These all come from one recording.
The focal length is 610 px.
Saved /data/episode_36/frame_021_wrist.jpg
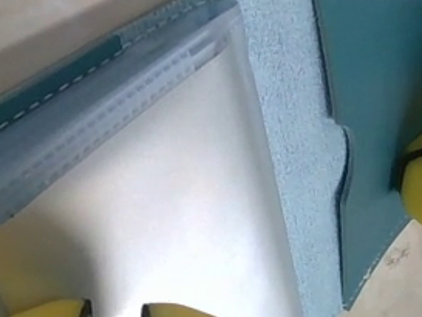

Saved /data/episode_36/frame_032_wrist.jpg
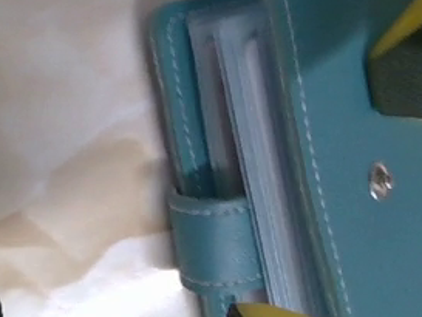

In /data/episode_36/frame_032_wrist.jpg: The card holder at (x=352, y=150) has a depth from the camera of 5.5 in.
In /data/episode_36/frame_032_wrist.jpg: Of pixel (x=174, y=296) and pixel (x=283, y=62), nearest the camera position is pixel (x=283, y=62).
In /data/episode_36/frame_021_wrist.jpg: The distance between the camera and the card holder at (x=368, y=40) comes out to 5.7 in.
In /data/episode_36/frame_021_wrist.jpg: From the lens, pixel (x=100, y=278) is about 3.9 in away.
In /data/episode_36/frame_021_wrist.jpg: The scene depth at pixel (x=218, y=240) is 4.7 in.
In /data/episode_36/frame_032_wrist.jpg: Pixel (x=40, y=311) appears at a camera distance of 5.0 in.
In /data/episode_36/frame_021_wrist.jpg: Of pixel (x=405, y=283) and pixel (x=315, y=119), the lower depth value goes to pixel (x=315, y=119).
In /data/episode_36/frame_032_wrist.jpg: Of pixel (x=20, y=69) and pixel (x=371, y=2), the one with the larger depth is pixel (x=371, y=2).
